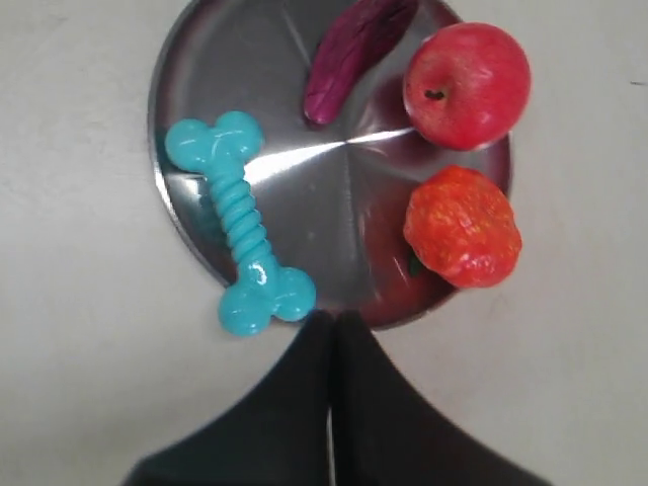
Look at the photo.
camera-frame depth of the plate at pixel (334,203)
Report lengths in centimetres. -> Somewhere near 35.0 cm.
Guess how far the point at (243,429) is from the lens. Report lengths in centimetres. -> Looks like 6.7 cm.
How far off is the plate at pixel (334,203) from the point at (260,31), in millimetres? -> Approximately 128 mm.
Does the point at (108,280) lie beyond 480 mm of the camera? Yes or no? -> No
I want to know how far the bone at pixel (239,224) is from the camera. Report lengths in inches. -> It's about 11.6 in away.
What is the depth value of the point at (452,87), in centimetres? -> Its depth is about 31.7 cm.
